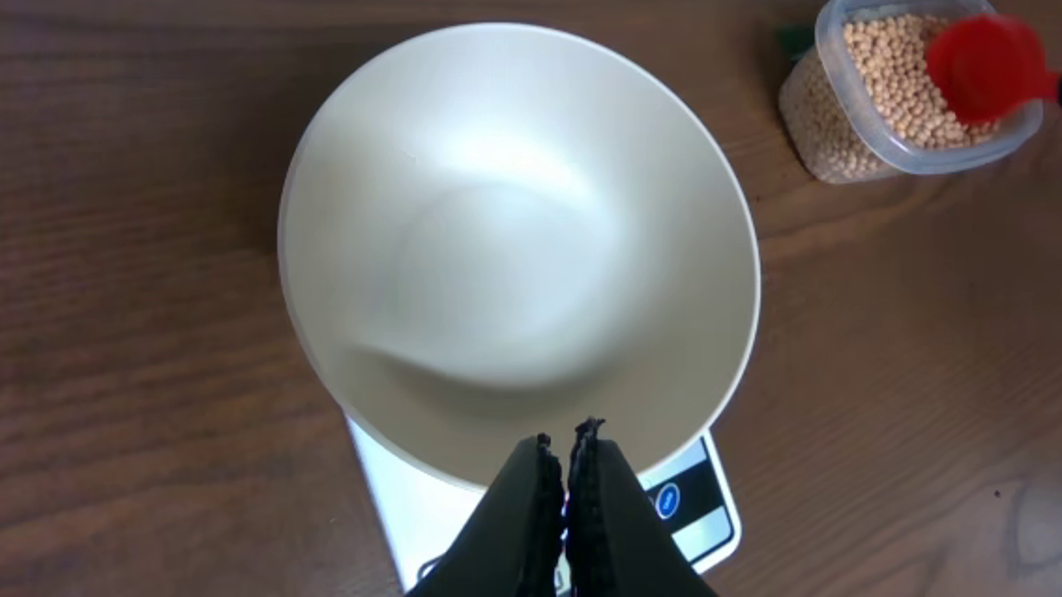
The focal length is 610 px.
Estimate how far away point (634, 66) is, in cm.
23.7
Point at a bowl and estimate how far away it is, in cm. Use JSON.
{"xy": [517, 240], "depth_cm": 27.4}
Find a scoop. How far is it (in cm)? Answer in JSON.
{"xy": [991, 75], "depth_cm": 34.9}
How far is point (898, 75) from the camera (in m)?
0.371
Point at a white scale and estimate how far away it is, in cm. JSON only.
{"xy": [426, 506], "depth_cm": 24.2}
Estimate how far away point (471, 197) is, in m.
0.269
